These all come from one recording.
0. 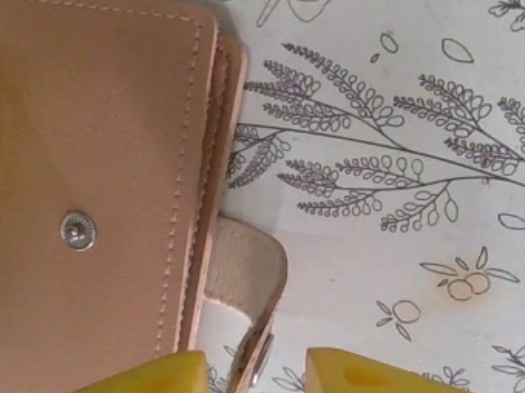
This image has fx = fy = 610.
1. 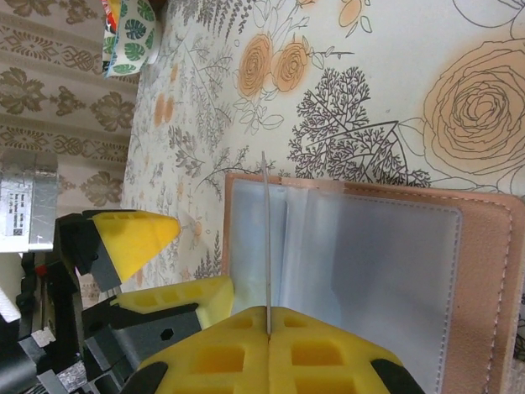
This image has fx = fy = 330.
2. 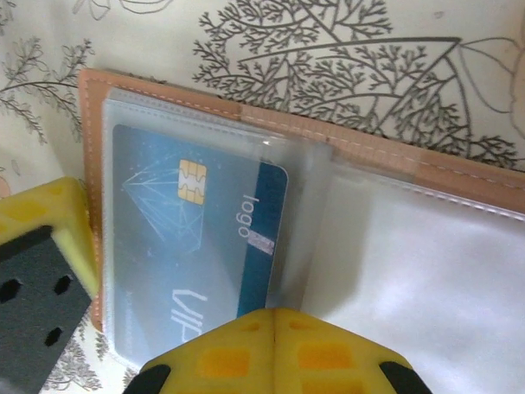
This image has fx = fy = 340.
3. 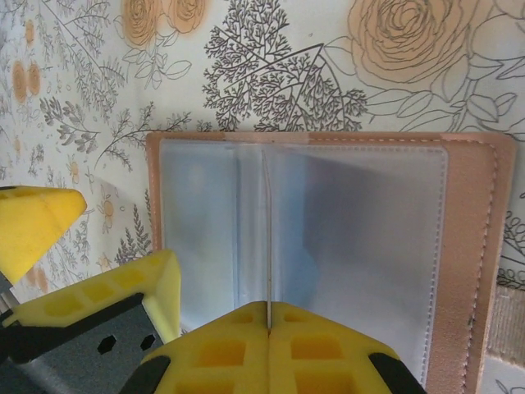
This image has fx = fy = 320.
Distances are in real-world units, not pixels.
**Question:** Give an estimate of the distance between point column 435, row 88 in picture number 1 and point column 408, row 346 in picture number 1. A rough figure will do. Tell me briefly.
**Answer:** approx 85 mm

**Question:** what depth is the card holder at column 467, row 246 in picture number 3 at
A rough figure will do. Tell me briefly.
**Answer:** Roughly 91 mm from the viewpoint.

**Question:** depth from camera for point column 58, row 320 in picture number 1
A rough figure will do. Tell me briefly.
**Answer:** About 169 mm from the camera.

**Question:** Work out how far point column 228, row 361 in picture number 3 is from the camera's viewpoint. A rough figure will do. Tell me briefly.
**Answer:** Around 73 mm.

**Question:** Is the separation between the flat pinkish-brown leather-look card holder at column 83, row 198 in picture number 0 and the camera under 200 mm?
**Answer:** Yes

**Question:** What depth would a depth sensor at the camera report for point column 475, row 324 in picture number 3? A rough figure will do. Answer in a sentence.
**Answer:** Its depth is about 93 mm.

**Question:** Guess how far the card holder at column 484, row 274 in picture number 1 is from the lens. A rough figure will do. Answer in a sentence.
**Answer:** It's about 89 mm away.

